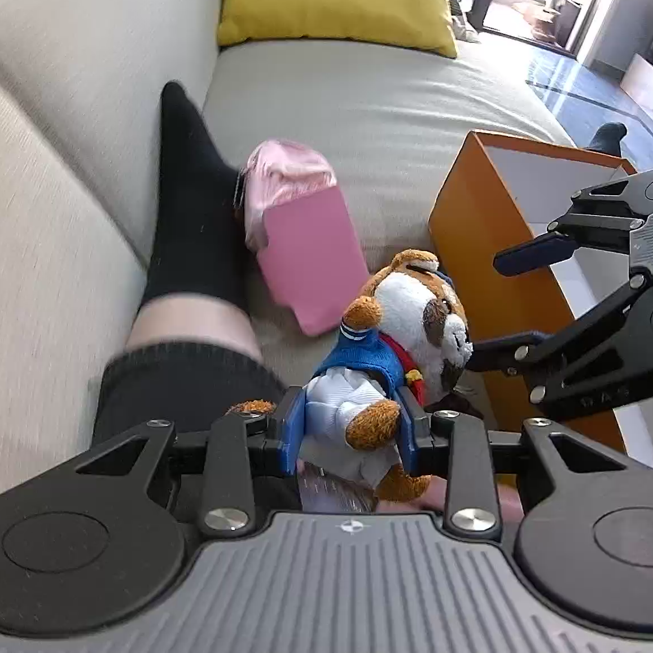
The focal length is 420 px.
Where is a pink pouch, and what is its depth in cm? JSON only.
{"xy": [299, 231], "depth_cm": 26.3}
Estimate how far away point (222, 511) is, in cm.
6.2
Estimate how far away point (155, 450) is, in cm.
7.9
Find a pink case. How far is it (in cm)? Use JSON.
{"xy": [312, 262], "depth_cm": 26.7}
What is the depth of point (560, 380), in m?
0.160
